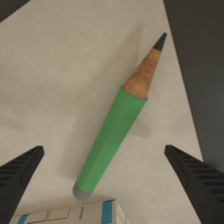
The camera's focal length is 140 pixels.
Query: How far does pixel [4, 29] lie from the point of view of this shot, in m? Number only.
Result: 0.082
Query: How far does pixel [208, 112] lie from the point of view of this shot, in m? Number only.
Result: 0.108
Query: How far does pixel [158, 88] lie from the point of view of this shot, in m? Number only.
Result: 0.098
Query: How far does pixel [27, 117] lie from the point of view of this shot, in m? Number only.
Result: 0.111
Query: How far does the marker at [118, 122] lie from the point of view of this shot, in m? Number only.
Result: 0.089
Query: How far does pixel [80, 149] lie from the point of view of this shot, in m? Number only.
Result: 0.124
